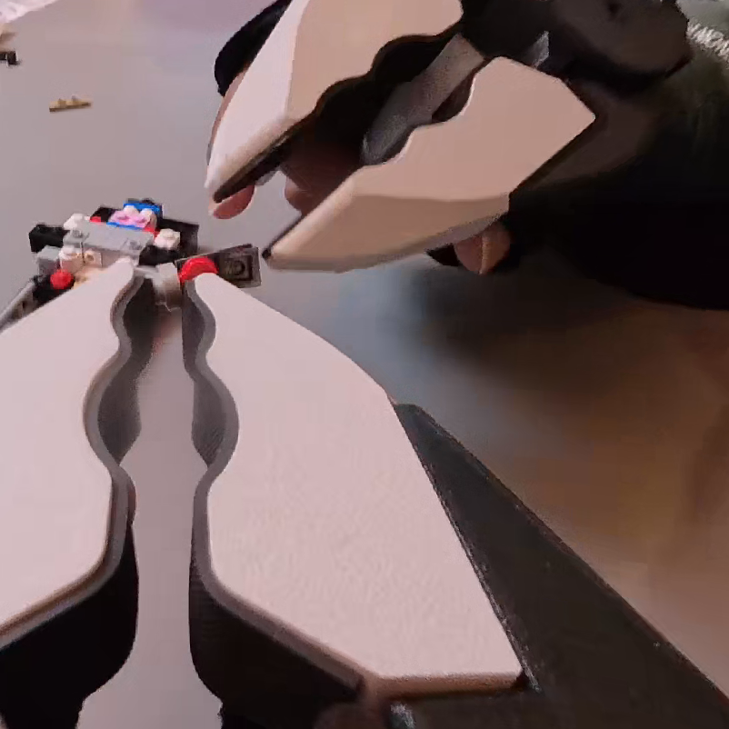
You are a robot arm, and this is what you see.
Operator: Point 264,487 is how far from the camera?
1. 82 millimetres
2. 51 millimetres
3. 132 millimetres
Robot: 1
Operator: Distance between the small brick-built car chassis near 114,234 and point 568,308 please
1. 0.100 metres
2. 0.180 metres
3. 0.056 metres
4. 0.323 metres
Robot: 2
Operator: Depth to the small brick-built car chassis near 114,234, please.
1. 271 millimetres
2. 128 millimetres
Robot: 1
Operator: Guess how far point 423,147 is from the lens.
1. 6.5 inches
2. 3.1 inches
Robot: 1
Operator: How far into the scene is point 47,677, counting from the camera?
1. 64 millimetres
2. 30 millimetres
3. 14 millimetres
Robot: 1
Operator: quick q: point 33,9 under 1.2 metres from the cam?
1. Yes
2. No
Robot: 1
